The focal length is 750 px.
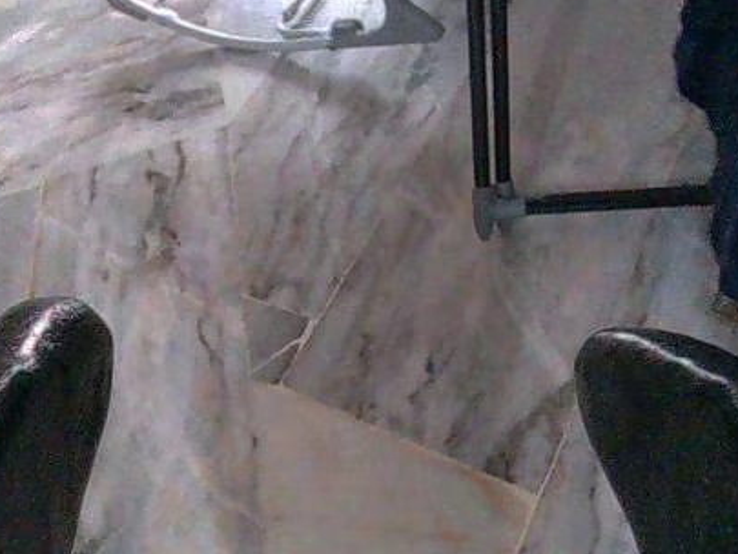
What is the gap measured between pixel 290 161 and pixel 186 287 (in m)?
0.221

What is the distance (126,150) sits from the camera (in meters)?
1.048

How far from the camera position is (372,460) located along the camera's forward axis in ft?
2.422

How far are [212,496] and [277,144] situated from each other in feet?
1.581

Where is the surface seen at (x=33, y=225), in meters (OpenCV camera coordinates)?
(-0.471, -0.073, 0.998)

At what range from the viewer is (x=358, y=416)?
2.516 feet

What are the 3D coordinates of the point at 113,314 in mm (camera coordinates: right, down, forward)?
(-317, 46, 890)

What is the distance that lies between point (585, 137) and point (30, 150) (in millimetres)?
794

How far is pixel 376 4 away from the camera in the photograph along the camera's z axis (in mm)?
1096

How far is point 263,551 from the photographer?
0.704 meters

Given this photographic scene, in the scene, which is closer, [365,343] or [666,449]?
[666,449]

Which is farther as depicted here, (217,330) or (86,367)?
(217,330)

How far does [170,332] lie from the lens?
860mm

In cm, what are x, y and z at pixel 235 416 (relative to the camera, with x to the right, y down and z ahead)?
(-14.6, 15.2, 78.9)

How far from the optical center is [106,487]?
30.07 inches

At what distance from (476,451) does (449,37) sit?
0.598m

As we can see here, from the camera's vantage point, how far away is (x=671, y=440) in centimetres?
8.4

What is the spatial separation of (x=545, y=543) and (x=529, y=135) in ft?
1.611

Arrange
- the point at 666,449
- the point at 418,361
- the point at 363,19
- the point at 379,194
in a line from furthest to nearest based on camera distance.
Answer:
the point at 363,19 → the point at 379,194 → the point at 418,361 → the point at 666,449

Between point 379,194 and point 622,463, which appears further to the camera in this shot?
point 379,194

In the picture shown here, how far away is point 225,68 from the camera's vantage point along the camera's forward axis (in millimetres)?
1108

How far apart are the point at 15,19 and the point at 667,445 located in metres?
1.471

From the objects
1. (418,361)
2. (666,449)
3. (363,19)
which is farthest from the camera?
(363,19)
